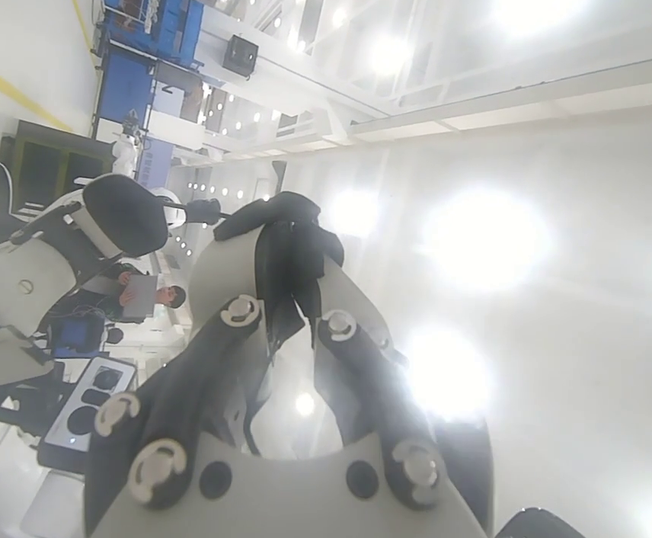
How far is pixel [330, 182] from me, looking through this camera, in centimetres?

946.5

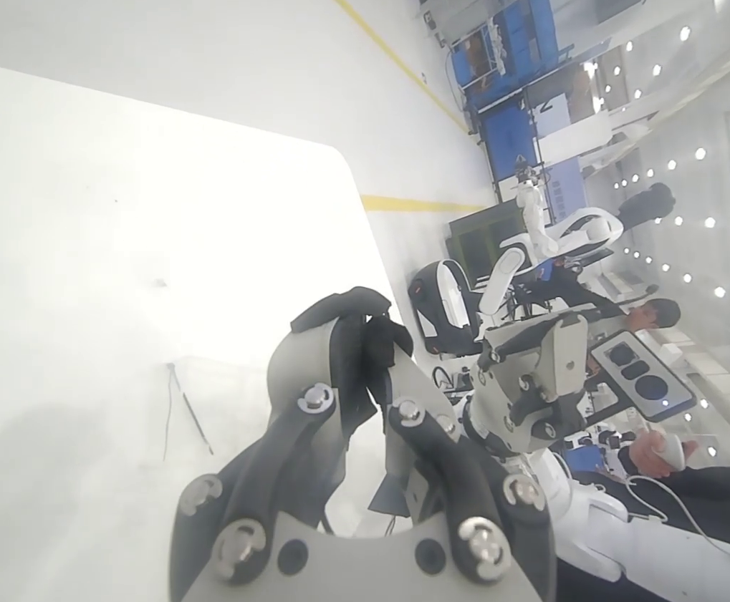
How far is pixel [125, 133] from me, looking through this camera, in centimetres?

33.5

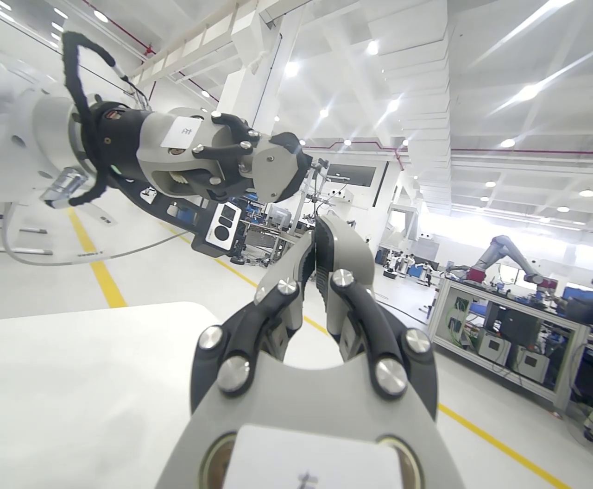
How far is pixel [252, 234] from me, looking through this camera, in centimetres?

461.8

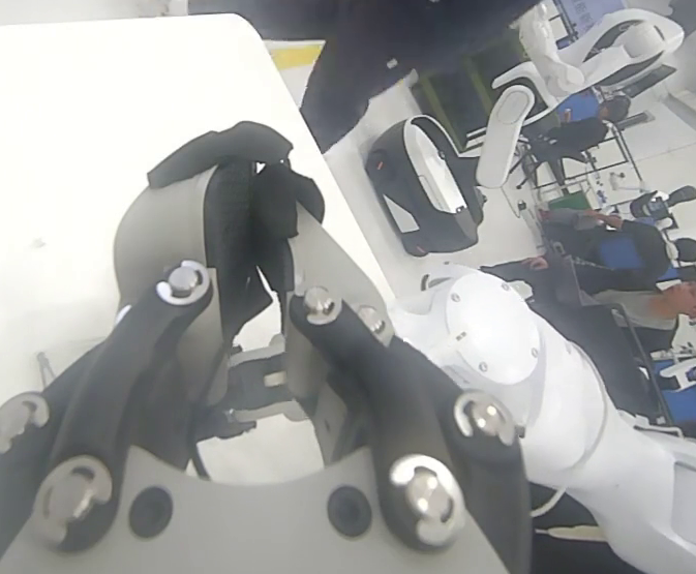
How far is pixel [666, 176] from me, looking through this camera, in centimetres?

648.1

